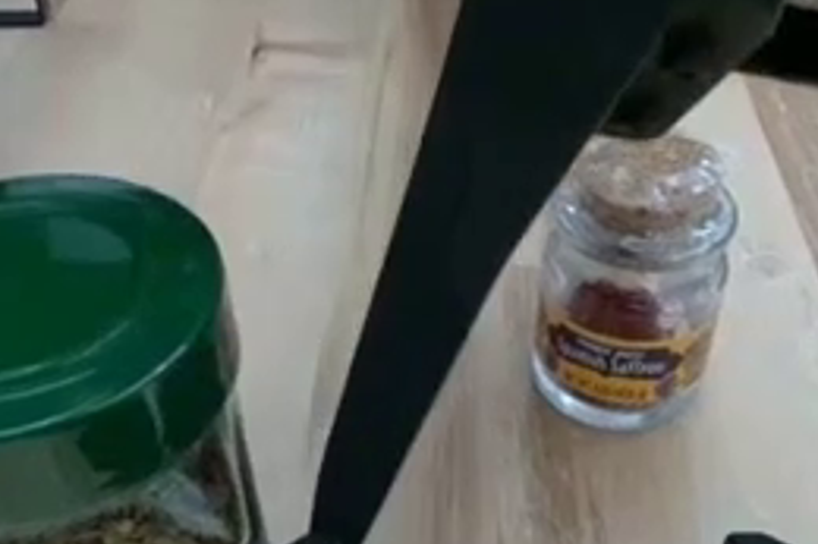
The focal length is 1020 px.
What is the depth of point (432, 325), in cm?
10.5
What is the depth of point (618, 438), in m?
0.240
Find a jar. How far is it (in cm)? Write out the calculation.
Location: (640, 212)
Endpoints: (543, 273), (722, 289)
Size in the image = √((722 - 543)² + (289 - 273)²) = 180 px
True size ≈ 3.9 cm
Distance from the camera = focal length × true size / size in the image = 1020 × 3.9 / 180 = 22.1 cm
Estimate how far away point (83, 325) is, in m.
0.103
